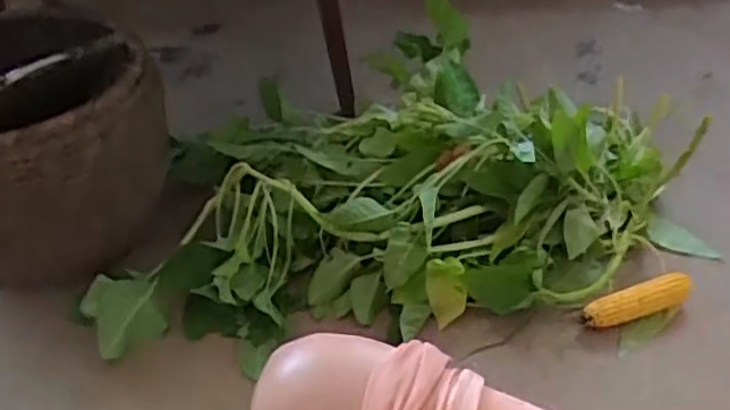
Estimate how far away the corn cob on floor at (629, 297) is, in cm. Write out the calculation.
Edges: (581, 319), (691, 282)
Actual size: about 17.7 cm
Apparent size = sqrt((691 - 581)^2 + (319 - 282)^2) = 116 px
Focal length: about 720 px
Distance = focal length * actual size / apparent size = 720 * 17.7 / 116 = 109.9 cm
